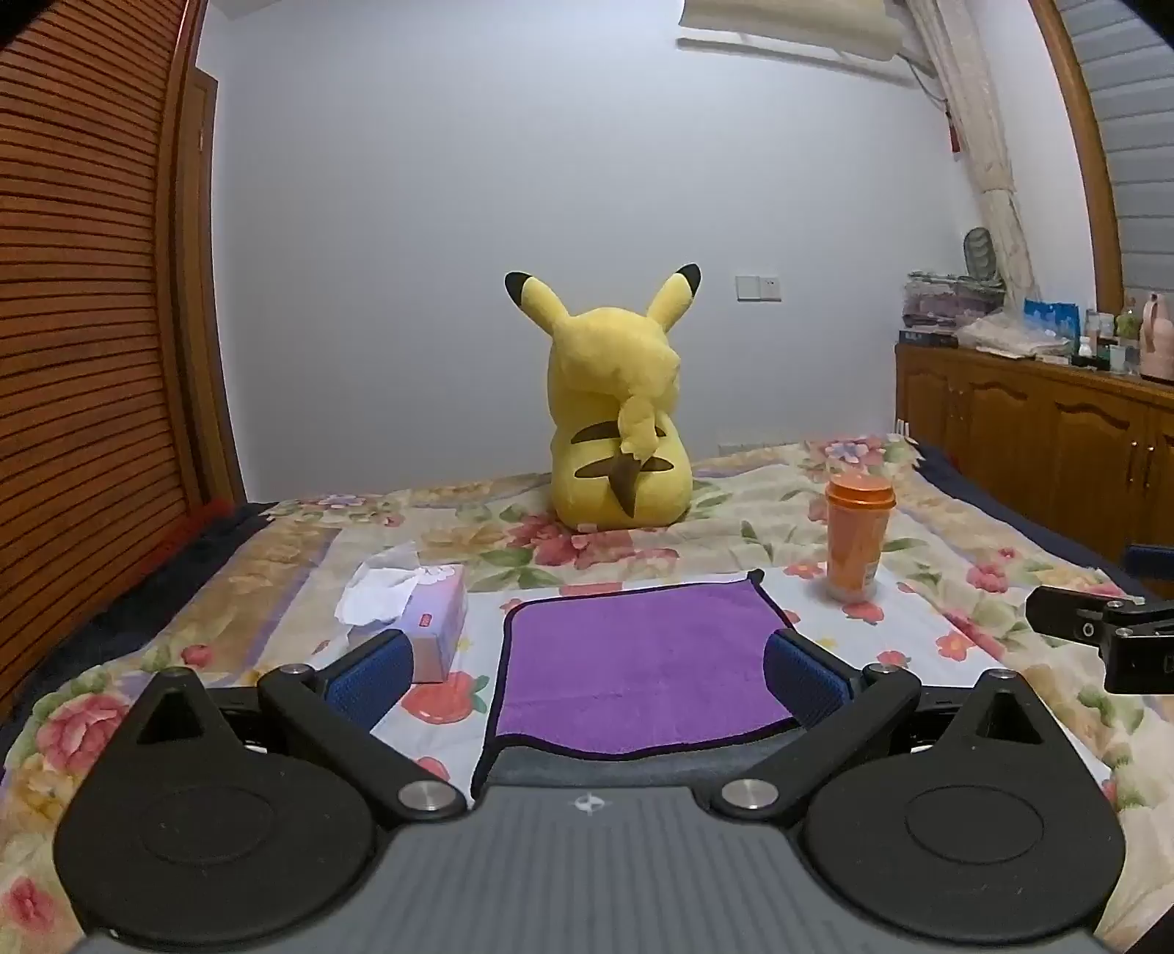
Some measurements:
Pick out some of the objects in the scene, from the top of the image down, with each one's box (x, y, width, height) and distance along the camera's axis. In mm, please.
- yellow Pikachu plush toy: [506, 265, 195, 266], 813 mm
- white wall switch: [735, 275, 27, 27], 1764 mm
- white wall switch: [759, 277, 22, 25], 1769 mm
- clear plastic bag: [958, 310, 115, 47], 1302 mm
- orange plastic cup: [825, 472, 71, 131], 527 mm
- tissue box: [395, 565, 72, 117], 486 mm
- purple cloth mat: [491, 579, 299, 177], 482 mm

